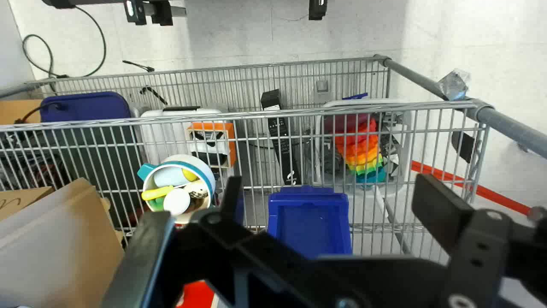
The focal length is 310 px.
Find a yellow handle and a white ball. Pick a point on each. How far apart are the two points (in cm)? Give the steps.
Yellow handle: at (152, 193), depth ≈ 56.3 cm
White ball: at (177, 198), depth ≈ 55.2 cm
Difference across the image ≈ 4.8 cm
Depth difference = 56.3 − 55.2 = 1.1 cm
Distance = √(difference across the image² + depth difference²) = √(4.8² + 1.1²) = 4.9 cm
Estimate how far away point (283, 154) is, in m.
1.085
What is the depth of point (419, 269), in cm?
9.1
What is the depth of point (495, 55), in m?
1.127
